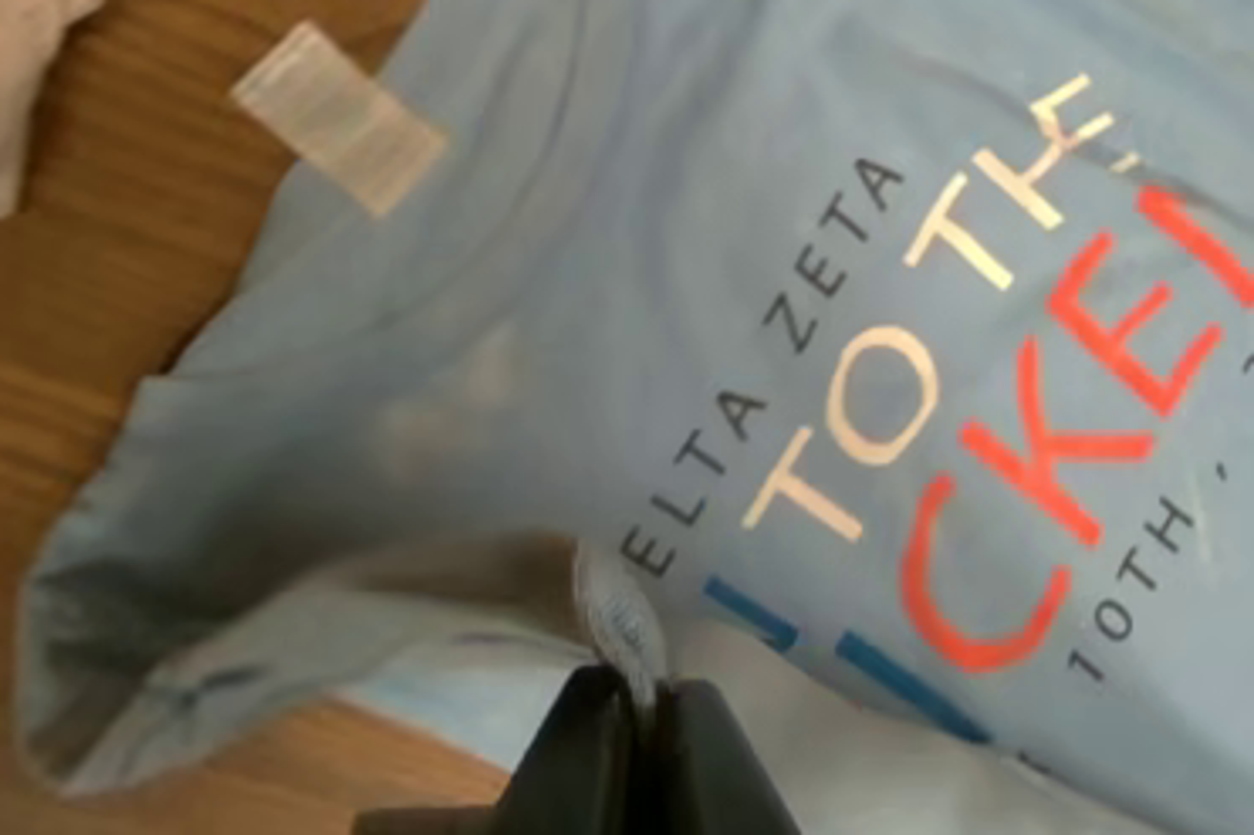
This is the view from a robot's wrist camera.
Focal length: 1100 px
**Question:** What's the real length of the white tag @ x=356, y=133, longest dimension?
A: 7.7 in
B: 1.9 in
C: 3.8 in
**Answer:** B

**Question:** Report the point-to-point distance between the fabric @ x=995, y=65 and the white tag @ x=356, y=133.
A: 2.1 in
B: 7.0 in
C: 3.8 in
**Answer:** B

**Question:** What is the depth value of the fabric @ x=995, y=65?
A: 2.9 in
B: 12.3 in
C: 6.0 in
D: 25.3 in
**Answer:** B

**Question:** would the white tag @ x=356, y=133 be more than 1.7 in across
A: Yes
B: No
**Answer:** B

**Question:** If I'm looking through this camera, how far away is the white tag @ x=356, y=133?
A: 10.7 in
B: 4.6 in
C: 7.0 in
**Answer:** A

